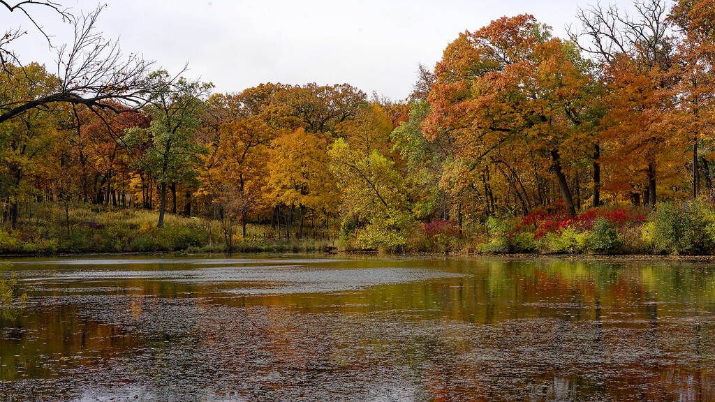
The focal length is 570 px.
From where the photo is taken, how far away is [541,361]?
21.2 ft

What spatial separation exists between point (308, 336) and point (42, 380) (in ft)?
11.3

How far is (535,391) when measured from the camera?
522 cm

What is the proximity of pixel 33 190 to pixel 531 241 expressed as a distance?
121 ft

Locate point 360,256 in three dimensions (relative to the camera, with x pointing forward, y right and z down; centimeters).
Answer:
(3688, 20, 358)

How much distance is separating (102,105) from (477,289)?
9.69m

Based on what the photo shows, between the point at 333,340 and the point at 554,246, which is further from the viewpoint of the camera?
the point at 554,246

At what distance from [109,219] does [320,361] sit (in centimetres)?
4724

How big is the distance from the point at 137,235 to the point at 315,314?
39997 millimetres

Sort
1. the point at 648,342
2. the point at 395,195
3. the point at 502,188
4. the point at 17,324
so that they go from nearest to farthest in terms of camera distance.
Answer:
1. the point at 648,342
2. the point at 17,324
3. the point at 395,195
4. the point at 502,188

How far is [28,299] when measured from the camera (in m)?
13.2

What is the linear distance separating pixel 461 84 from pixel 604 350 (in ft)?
95.4

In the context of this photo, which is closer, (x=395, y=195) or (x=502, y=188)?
(x=395, y=195)

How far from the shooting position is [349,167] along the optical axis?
128ft

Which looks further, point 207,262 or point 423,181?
point 423,181

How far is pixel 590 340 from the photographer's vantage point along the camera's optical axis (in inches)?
300

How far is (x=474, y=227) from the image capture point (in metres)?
37.9

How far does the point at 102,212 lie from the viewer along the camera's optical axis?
5194cm

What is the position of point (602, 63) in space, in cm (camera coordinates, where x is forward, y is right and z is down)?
(4116, 1769, -989)

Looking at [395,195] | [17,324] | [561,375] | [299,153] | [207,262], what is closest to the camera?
[561,375]

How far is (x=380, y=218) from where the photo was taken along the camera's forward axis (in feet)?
125

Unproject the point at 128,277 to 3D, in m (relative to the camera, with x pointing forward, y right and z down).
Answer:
(19.88, -7.98, 2.66)

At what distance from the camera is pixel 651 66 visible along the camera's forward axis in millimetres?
39875
